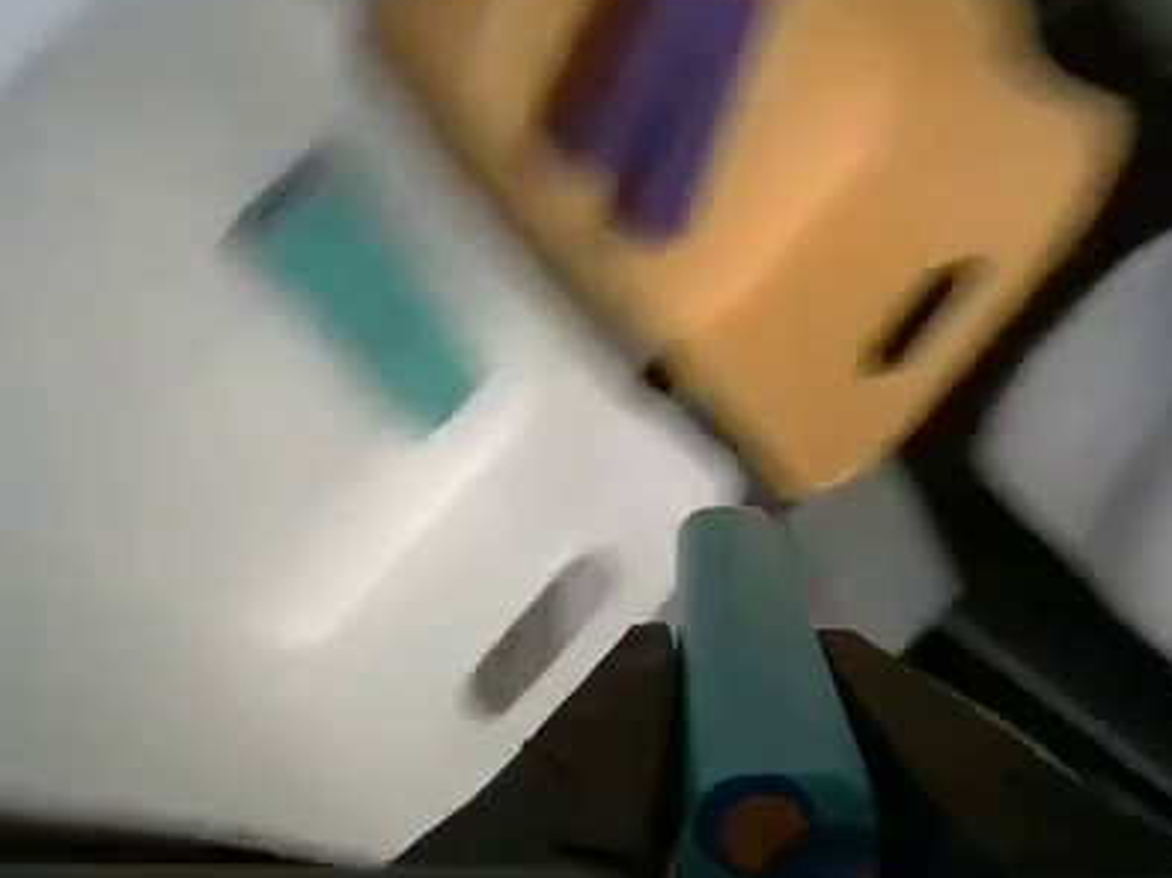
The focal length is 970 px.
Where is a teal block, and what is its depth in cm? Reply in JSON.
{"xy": [754, 700], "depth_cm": 7.9}
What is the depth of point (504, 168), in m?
0.237
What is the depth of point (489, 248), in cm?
26.6
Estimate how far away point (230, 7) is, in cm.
19.4
